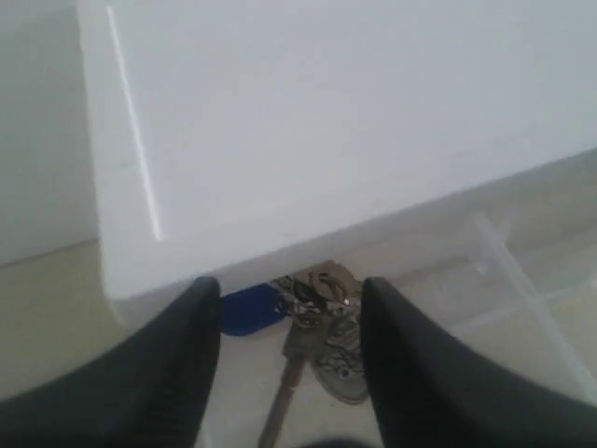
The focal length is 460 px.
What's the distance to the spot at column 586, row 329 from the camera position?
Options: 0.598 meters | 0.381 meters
0.381 meters

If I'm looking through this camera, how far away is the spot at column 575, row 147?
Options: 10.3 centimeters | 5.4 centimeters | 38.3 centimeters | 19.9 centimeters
19.9 centimeters

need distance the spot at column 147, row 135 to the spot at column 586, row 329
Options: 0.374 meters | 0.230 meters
0.374 meters

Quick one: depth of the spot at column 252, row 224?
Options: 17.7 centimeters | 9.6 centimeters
17.7 centimeters

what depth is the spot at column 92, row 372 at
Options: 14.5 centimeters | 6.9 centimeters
6.9 centimeters

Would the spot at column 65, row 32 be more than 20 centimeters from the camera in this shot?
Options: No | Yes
Yes

